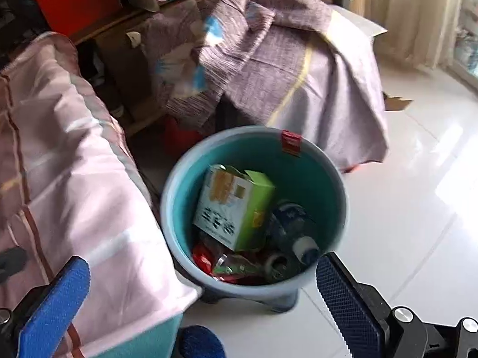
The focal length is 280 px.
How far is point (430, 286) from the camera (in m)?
0.55
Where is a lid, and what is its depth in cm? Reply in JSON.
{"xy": [306, 252], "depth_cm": 32.4}
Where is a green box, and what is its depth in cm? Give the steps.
Pixel: (233, 205)
Edges: (226, 246), (240, 171)
Size in the image = √((240 - 226)² + (246 - 171)²) = 76 px
Physical size ≈ 10.3 cm
Distance = focal length × physical size / size in the image = 280 × 10.3 / 76 = 37.9 cm
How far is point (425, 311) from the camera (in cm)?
51.2
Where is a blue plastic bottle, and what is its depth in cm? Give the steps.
Pixel: (291, 230)
Edges: (281, 250), (310, 218)
Size in the image = √((310 - 281)² + (250 - 218)²) = 43 px
Physical size ≈ 5.9 cm
Distance = focal length × physical size / size in the image = 280 × 5.9 / 43 = 38.4 cm
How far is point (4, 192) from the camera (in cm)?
34.3
